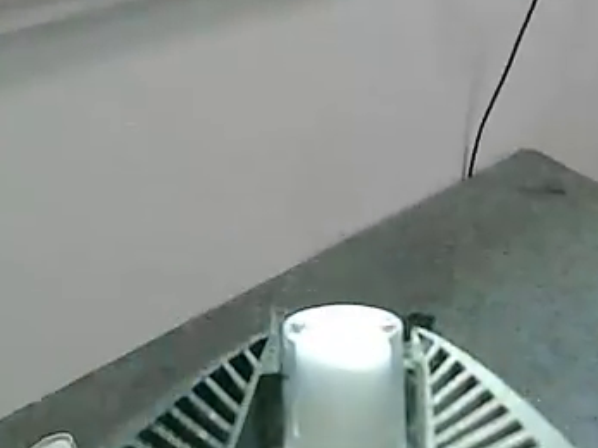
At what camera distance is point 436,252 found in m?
0.623

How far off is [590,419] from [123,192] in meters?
0.318

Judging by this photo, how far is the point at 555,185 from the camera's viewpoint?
704 millimetres

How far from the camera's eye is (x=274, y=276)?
0.611 meters

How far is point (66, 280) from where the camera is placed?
495 mm

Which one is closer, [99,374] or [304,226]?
[99,374]

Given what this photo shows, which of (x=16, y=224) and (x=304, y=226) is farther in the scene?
(x=304, y=226)

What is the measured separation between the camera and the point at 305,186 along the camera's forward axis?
23.54 inches

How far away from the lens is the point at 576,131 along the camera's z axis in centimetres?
80.8

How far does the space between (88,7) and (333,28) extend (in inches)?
7.77

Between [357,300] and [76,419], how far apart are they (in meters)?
0.212

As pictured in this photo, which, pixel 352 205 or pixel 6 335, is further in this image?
pixel 352 205

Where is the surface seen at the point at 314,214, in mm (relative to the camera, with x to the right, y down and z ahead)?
(12, -8, 616)

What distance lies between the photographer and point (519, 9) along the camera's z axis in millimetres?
682

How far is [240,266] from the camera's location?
0.586m

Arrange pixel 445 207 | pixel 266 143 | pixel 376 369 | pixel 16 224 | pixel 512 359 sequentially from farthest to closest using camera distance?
pixel 445 207 → pixel 266 143 → pixel 512 359 → pixel 16 224 → pixel 376 369

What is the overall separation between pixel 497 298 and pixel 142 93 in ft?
0.949

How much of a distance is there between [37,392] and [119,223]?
0.123m

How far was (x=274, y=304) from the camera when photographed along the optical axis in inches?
22.84

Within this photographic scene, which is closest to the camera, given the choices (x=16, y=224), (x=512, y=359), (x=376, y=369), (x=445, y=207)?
(x=376, y=369)

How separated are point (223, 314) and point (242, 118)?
146mm

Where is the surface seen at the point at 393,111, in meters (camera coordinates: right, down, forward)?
(0.077, -0.091, 0.629)

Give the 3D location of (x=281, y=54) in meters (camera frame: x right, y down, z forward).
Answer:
(-0.012, -0.116, 0.535)
